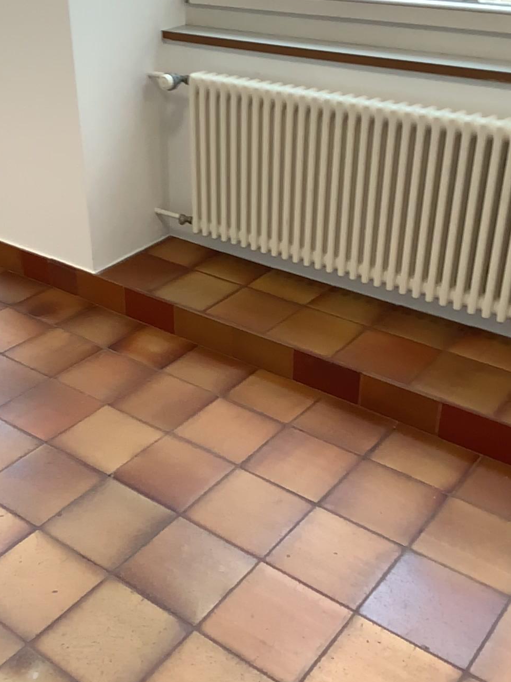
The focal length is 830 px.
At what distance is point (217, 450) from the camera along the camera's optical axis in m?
2.38

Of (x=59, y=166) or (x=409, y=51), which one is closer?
(x=409, y=51)

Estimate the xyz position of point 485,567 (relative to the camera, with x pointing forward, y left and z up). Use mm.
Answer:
(2004, -534, -529)

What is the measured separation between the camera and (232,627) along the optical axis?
183 cm

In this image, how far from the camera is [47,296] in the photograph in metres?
3.20

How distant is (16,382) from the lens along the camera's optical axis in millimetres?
2661

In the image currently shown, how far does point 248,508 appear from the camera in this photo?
217 cm

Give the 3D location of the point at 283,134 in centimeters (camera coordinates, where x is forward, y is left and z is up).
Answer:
(278, -10, 69)

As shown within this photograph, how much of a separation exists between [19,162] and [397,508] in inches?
76.4

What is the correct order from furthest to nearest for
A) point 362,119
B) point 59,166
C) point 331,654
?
point 59,166 → point 362,119 → point 331,654

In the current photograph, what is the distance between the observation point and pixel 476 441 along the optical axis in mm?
2383

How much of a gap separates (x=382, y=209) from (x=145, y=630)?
4.93ft

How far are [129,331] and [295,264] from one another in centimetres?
64

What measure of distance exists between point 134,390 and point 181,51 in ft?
4.15

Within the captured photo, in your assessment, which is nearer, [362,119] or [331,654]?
[331,654]

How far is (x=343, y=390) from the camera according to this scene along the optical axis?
2.60m

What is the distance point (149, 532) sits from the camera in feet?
6.83

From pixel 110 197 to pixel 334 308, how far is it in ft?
3.04

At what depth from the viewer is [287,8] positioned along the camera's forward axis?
9.35 feet

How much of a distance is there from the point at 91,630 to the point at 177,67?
2016 mm

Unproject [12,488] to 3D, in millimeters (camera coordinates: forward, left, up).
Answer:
(2209, 648, -394)

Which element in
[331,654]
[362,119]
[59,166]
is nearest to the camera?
[331,654]
